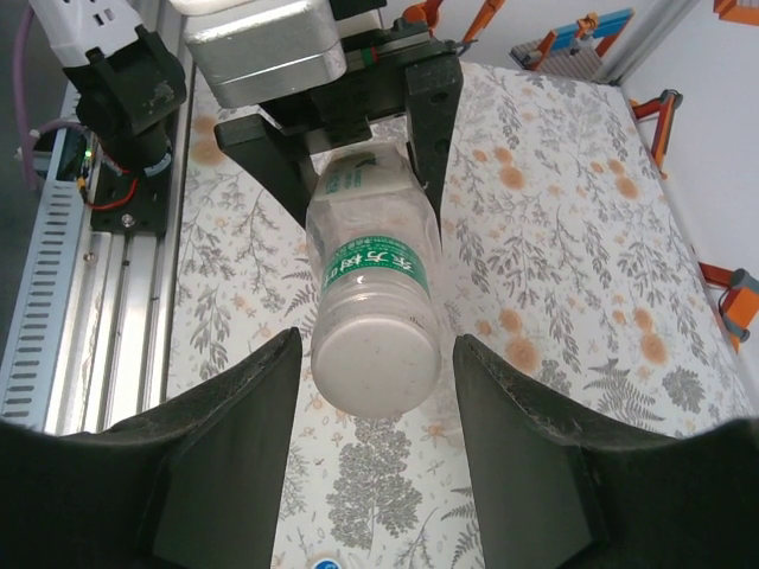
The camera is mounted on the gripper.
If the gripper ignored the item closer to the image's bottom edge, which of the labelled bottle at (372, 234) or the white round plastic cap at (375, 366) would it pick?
the labelled bottle
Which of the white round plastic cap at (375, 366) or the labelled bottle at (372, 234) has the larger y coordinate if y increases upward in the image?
the labelled bottle
